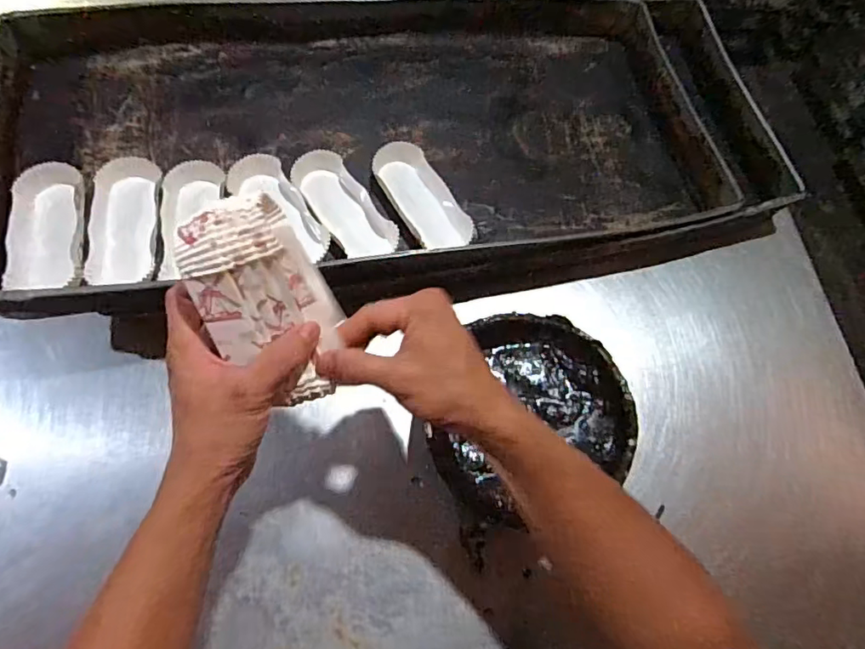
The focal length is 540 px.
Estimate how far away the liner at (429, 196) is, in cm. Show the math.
Endpoints: (384, 145), (459, 247)
Actual span ~ 14.4 cm
Span in the image = sqrt((459 - 384)**2 + (247 - 145)**2) = 127 px
Depth = focal length * actual span / span in the image = 540 * 14.4 / 127 = 61.2 cm
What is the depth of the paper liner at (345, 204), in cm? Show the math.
Endpoints: (305, 153), (386, 255)
Actual span ~ 14.6 cm
Span in the image = sqrt((386 - 305)**2 + (255 - 153)**2) = 130 px
Depth = focal length * actual span / span in the image = 540 * 14.6 / 130 = 60.6 cm
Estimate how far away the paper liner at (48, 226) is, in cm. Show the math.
Endpoints: (48, 162), (42, 290)
Actual span ~ 13.2 cm
Span in the image = sqrt((48 - 42)**2 + (290 - 162)**2) = 128 px
Depth = focal length * actual span / span in the image = 540 * 13.2 / 128 = 55.7 cm
